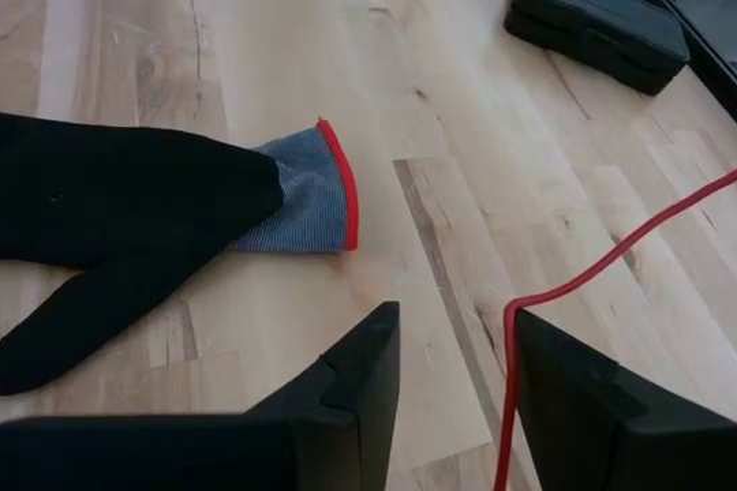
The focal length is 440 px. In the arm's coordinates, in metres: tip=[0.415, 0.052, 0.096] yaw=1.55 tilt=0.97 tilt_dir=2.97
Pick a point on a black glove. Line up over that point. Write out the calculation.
Black glove: pixel (86, 188)
Going straight down, the gripper lands at: (387, 418)
Error right in the image ≈ -0.143 m
Error up in the image ≈ 0.086 m
Image right, in the arm's axes = (cos(yaw), sin(yaw)) = (cos(1.55), sin(1.55)) = (0.021, 1.000)
Image up, in the arm's axes = (-sin(yaw), cos(yaw)) = (-1.000, 0.021)
Move = error right * image right + error up * image up = -0.143 * (0.021, 1.000) + 0.086 * (-1.000, 0.021) = (-0.089, -0.141) m
Goal = tip + move = (0.415, 0.052) + (-0.089, -0.141) = (0.326, -0.089) m
Distance to move = sqrt((-0.089)^2 + (-0.141)^2) = 0.167 m
Already lined up (within 0.02 m)? 0.167 >= 0.02, so no
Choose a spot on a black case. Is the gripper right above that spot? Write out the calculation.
Black case: pixel (617, 34)
Going straight down, the gripper lands at: (387, 418)
Error right in the image ≈ 0.177 m
Error up in the image ≈ 0.306 m
Image right, in the arm's axes = (cos(yaw), sin(yaw)) = (cos(1.55), sin(1.55)) = (0.021, 1.000)
Image up, in the arm's axes = (-sin(yaw), cos(yaw)) = (-1.000, 0.021)
Move = error right * image right + error up * image up = 0.177 * (0.021, 1.000) + 0.306 * (-1.000, 0.021) = (-0.302, 0.183) m
Goal = tip + move = (0.415, 0.052) + (-0.302, 0.183) = (0.113, 0.235) m
Distance to move = sqrt((-0.302)^2 + 0.183^2) = 0.353 m
Lined up (within 0.02 m)? 0.353 >= 0.02, so no
